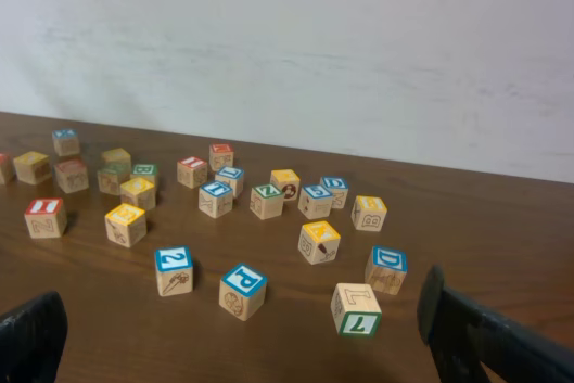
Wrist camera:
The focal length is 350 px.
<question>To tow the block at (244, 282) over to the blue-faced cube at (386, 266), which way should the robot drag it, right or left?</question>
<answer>Right.</answer>
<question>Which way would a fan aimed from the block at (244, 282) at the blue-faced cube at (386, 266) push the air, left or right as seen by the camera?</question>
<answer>Right.</answer>
